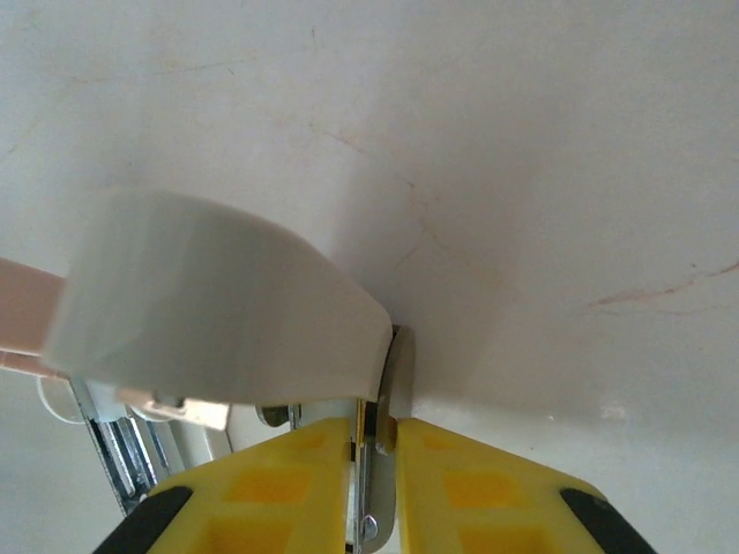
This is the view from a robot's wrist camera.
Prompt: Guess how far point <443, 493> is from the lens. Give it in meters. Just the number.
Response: 0.064

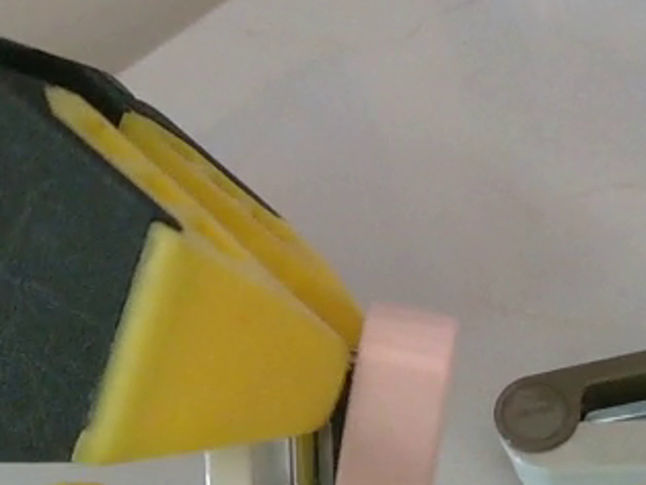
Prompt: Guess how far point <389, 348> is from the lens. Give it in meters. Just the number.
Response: 0.126

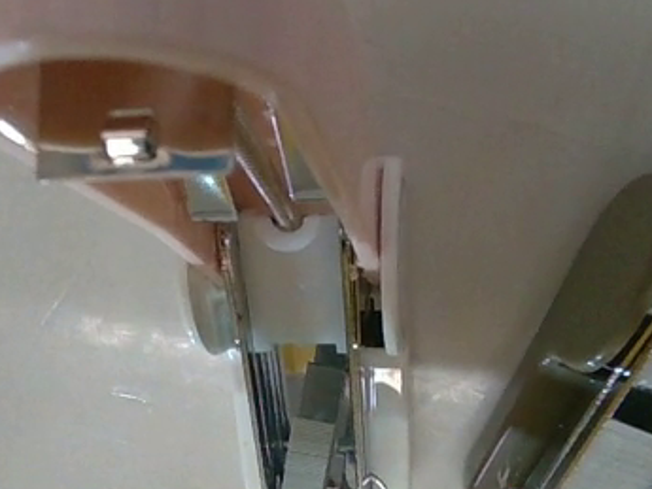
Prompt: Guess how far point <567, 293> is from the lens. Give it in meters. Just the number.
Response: 0.105

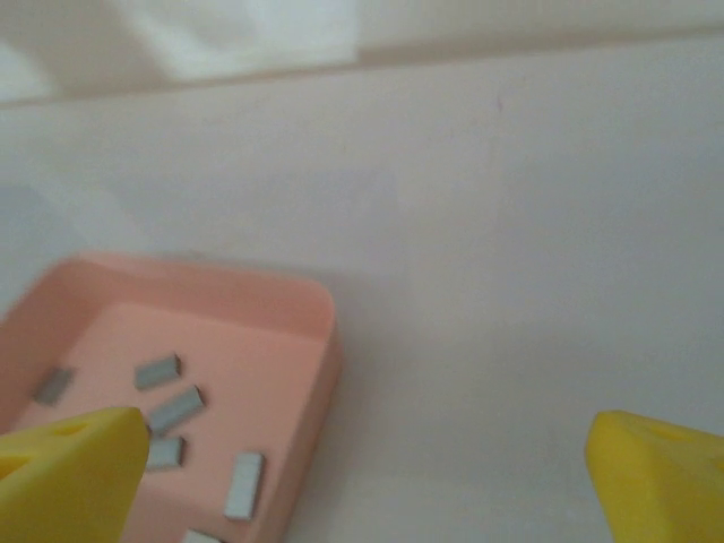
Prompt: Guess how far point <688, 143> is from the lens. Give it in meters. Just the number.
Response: 0.286

